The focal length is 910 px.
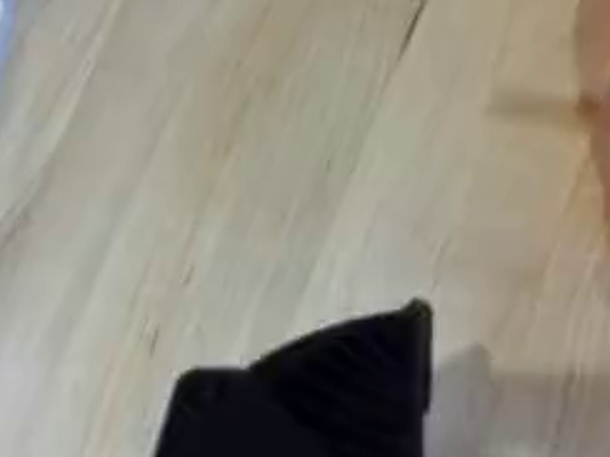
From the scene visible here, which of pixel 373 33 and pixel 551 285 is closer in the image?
pixel 551 285

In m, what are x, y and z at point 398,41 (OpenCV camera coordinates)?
(0.042, -0.082, 0.403)

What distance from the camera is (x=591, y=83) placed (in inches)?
14.67

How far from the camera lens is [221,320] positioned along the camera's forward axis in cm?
39.2

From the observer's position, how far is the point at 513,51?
38.7cm

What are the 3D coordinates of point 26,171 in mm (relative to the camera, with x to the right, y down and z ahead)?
(-125, -26, 441)

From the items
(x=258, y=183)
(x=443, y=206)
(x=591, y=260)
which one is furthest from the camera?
(x=258, y=183)

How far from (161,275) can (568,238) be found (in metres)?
0.175

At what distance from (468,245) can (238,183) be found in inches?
4.18

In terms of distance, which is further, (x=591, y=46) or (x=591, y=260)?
(x=591, y=46)

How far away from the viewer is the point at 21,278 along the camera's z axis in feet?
1.398

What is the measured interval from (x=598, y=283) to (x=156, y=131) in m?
0.208

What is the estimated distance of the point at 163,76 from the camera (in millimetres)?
434

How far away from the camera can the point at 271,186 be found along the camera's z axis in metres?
0.403

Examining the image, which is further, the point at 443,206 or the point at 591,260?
the point at 443,206

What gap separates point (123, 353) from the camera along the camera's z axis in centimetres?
40.1

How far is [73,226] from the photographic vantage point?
42.6 cm

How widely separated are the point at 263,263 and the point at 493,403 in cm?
11.5

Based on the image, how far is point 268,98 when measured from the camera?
1.360ft

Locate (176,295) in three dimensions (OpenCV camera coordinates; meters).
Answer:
(-0.054, 0.029, 0.402)

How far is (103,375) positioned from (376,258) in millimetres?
127

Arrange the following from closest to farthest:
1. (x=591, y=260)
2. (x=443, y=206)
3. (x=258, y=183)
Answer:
(x=591, y=260), (x=443, y=206), (x=258, y=183)

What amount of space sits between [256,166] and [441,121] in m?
0.083
